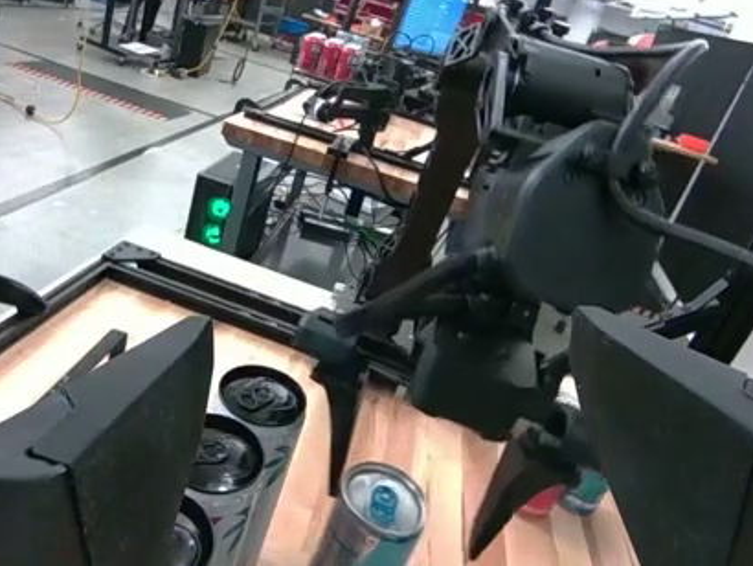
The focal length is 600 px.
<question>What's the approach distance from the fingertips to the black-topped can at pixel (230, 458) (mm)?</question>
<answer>155 millimeters</answer>
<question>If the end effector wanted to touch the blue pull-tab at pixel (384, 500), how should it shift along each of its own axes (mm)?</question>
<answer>23 millimeters right / 198 millimeters down / 169 millimeters forward</answer>
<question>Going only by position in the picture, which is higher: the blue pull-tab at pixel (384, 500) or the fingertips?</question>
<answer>the fingertips</answer>
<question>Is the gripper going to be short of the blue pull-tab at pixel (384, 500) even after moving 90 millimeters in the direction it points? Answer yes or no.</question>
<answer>yes</answer>
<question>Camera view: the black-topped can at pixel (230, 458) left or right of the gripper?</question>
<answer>left</answer>
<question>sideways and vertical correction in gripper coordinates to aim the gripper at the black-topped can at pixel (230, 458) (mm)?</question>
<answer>60 millimeters left / 156 millimeters down</answer>
